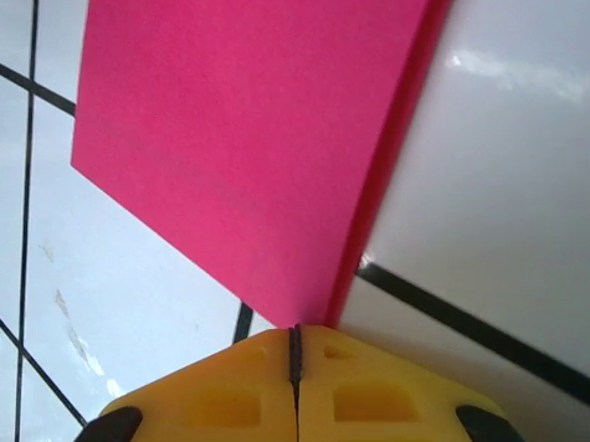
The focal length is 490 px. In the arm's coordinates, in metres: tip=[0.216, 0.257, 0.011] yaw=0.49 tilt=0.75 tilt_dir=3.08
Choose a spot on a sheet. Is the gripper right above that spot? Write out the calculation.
Sheet: pixel (275, 83)
Spot straight below the gripper: (308, 349)
Gap right in the picture ≈ -0.005 m
Gap up in the picture ≈ 0.052 m
Picture right, in the arm's axes = (cos(yaw), sin(yaw)) = (cos(0.49), sin(0.49)) = (0.882, 0.471)
Picture up, in the arm's axes = (-sin(yaw), cos(yaw)) = (-0.471, 0.882)
Move = gap right × picture right + gap up × picture up = -0.005 × (0.882, 0.471) + 0.052 × (-0.471, 0.882) = (-0.029, 0.044) m
New position = tip + move = (0.216, 0.257) + (-0.029, 0.044) = (0.187, 0.301) m
Length of the move = √((-0.029)² + 0.044²) = 0.053 m
Lined up (within 0.02 m)? 0.053 ≥ 0.02, so no
